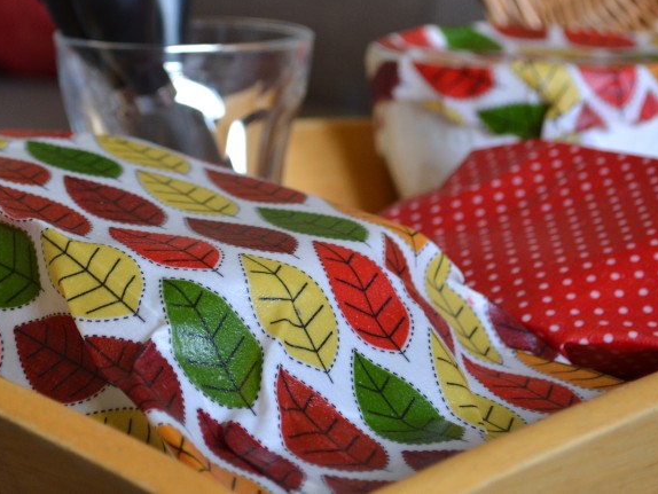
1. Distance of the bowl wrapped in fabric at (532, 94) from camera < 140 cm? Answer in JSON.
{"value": true}
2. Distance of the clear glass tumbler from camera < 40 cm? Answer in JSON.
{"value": false}
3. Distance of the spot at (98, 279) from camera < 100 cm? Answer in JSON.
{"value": true}
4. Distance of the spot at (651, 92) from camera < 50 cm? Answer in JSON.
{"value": false}
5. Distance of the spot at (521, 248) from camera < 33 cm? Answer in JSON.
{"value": false}
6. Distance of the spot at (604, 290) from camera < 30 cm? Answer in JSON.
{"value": false}
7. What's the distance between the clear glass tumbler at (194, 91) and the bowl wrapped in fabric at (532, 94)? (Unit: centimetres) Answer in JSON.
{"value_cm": 12.6}
